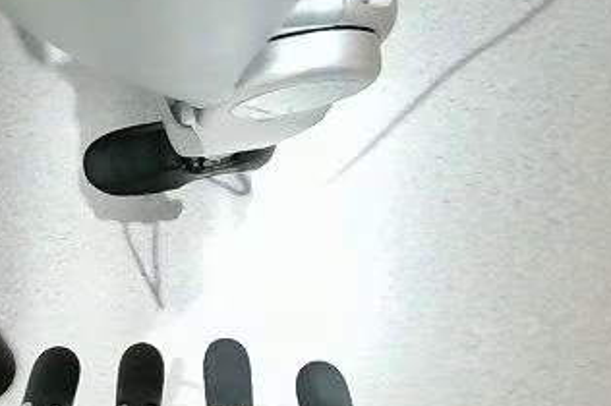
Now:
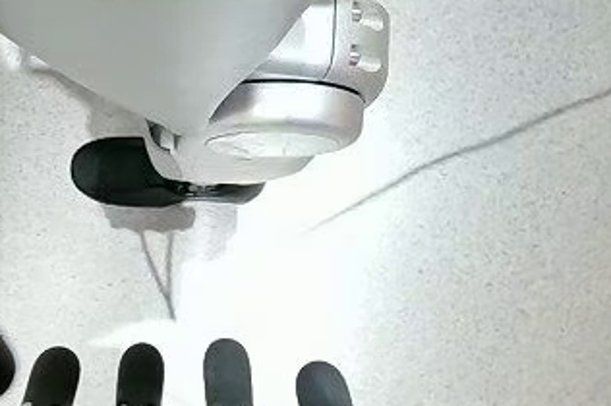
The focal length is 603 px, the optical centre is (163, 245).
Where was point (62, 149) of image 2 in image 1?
[72, 151]
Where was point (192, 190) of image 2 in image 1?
[207, 165]
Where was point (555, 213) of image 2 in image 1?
[570, 117]
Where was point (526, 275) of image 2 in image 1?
[552, 184]
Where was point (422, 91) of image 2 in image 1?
[415, 22]
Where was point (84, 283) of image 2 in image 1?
[118, 276]
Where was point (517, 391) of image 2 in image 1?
[562, 299]
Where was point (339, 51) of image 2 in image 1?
out of view
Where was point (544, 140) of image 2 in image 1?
[545, 46]
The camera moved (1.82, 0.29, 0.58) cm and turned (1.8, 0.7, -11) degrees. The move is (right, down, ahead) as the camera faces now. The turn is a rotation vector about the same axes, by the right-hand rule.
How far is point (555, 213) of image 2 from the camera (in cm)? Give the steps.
In image 1: (570, 117)
Lens distortion: too large to triangulate
Estimated depth ≈ 55.9 cm
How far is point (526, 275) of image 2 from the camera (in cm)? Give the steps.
In image 1: (552, 184)
Lens distortion: too large to triangulate
Estimated depth ≈ 55.9 cm
